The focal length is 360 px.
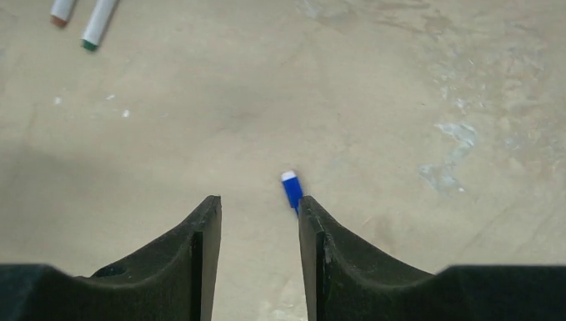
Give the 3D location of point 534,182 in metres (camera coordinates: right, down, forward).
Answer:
(0.190, 0.016, 0.280)

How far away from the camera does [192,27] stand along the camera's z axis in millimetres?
314

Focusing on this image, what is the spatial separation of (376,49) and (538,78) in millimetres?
123

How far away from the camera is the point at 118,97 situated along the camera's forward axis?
12.48 inches

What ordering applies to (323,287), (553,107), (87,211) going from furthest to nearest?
1. (87,211)
2. (553,107)
3. (323,287)

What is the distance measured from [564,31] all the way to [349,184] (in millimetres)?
200

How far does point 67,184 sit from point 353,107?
0.864 ft

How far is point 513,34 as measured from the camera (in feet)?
0.94

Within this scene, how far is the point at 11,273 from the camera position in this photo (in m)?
0.03

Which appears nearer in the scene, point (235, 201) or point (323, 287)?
point (323, 287)

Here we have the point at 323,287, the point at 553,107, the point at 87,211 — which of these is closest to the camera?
the point at 323,287

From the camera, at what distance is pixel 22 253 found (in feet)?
1.05

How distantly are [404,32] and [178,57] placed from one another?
19.1 cm

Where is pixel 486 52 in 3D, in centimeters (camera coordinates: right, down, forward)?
(15.8, -8.5, 28.9)

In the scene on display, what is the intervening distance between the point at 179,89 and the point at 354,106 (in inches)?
5.92

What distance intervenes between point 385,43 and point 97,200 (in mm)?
283

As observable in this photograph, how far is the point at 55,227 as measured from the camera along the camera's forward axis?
1.039ft

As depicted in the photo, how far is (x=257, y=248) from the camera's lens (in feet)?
0.98

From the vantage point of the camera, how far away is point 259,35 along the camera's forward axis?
12.09 inches

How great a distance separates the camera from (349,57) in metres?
0.30

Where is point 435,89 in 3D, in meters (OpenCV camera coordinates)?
(0.120, -0.056, 0.291)

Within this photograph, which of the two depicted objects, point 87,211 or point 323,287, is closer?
point 323,287
